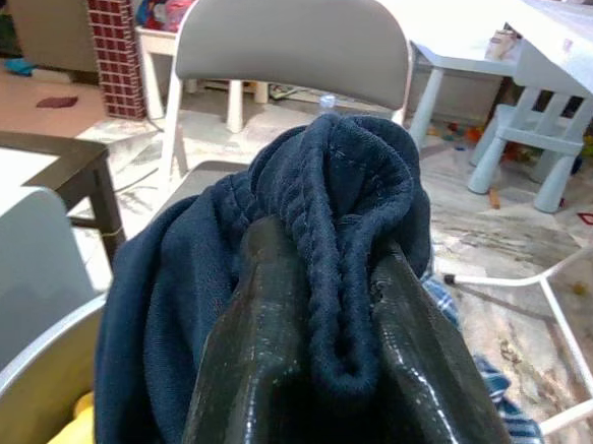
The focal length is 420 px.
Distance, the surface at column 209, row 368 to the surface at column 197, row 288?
Straight line: 49 mm.
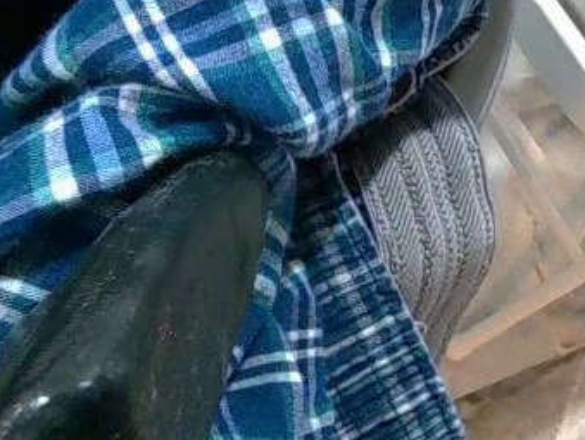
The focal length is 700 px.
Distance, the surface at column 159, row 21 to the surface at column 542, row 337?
Straight line: 729 mm.
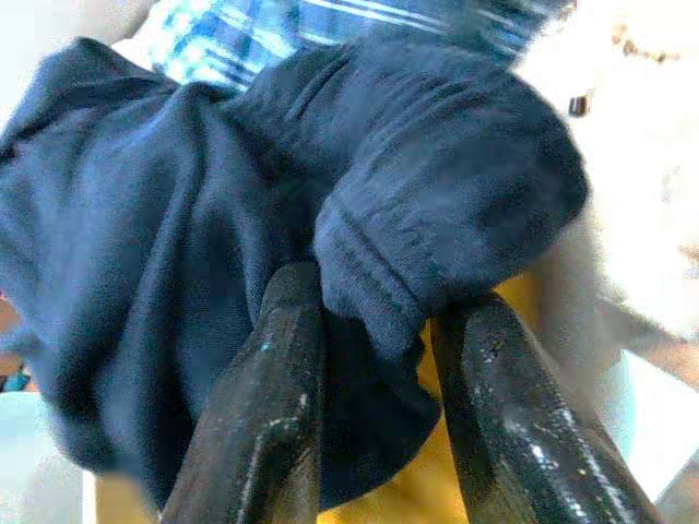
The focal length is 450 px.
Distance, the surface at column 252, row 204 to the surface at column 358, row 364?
Straight line: 47 mm.
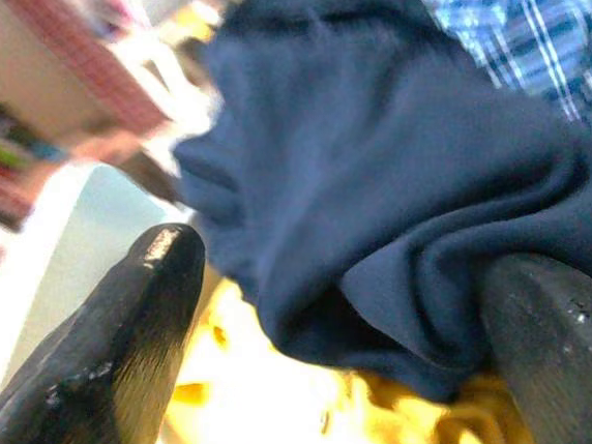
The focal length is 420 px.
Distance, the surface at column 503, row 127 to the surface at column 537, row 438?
Straight line: 66 mm.
